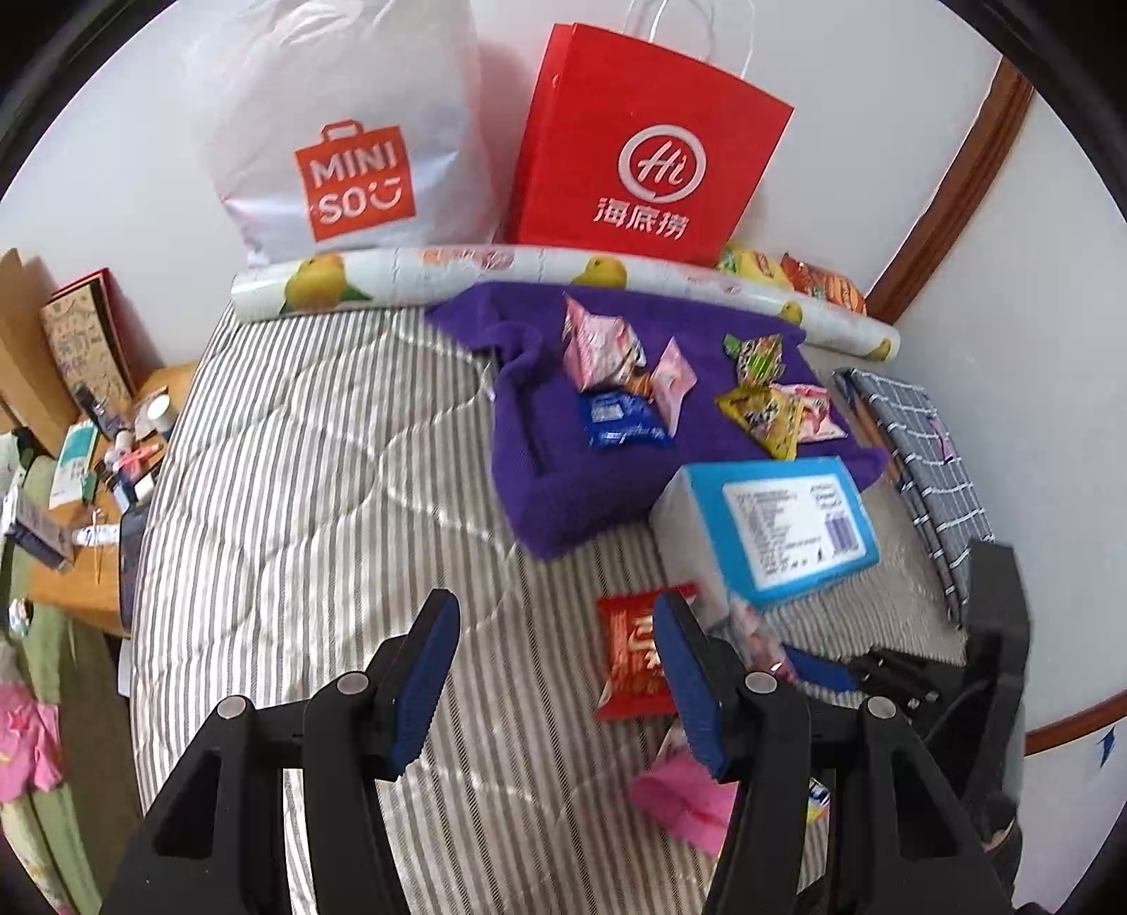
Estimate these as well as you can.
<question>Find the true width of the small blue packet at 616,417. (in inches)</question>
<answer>It's about 2.1 inches across.</answer>
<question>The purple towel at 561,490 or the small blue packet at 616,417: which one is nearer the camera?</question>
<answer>The purple towel is the nearer one.</answer>
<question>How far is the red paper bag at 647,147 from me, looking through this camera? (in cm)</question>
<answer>Estimated at 29.0 centimetres.</answer>
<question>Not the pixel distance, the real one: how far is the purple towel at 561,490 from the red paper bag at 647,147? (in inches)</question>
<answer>It comes to 12.6 inches.</answer>
